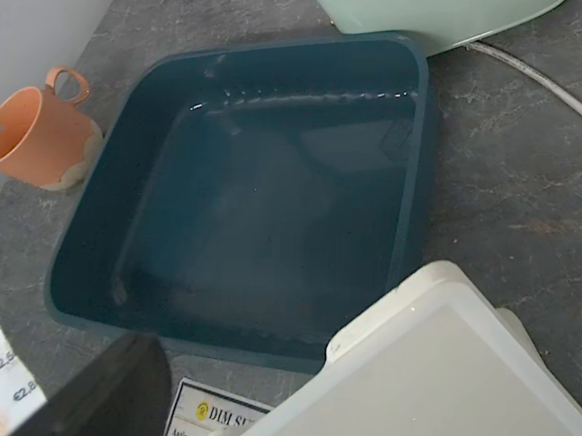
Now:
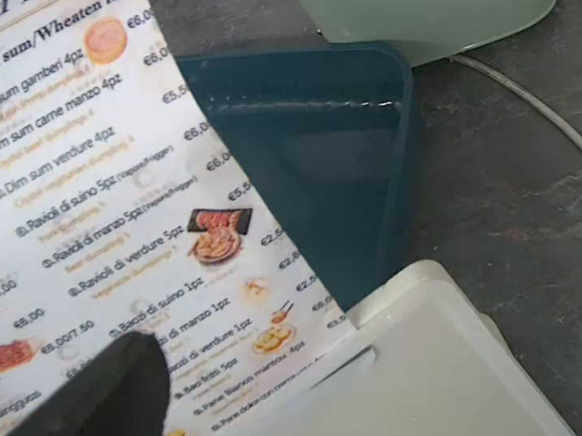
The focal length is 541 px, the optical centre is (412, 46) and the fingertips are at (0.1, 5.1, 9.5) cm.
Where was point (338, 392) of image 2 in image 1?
[354, 395]
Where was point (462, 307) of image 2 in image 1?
[479, 308]
